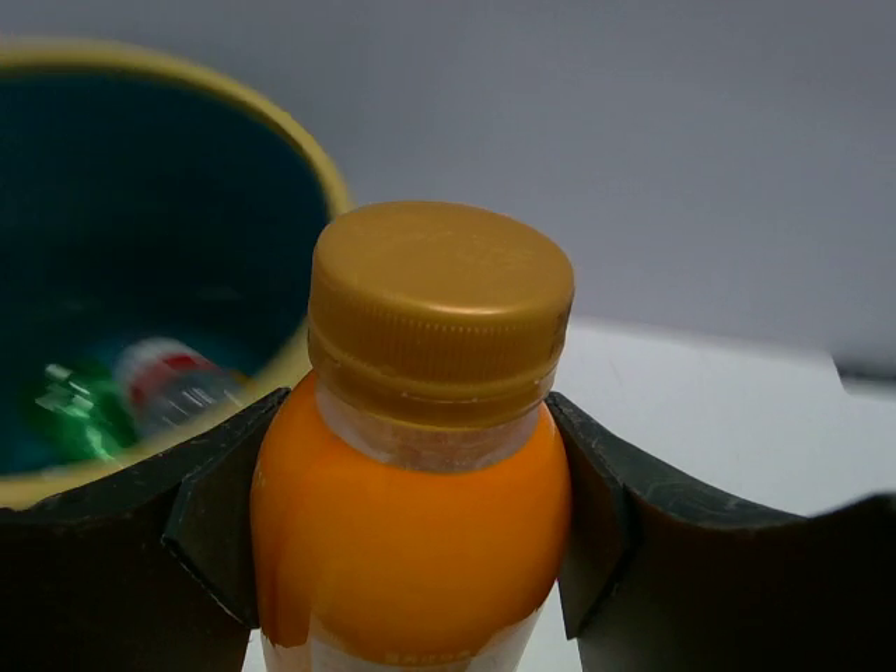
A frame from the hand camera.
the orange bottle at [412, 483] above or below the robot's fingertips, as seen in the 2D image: Below.
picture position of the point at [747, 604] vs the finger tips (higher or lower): Lower.
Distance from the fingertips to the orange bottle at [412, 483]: 63 mm.
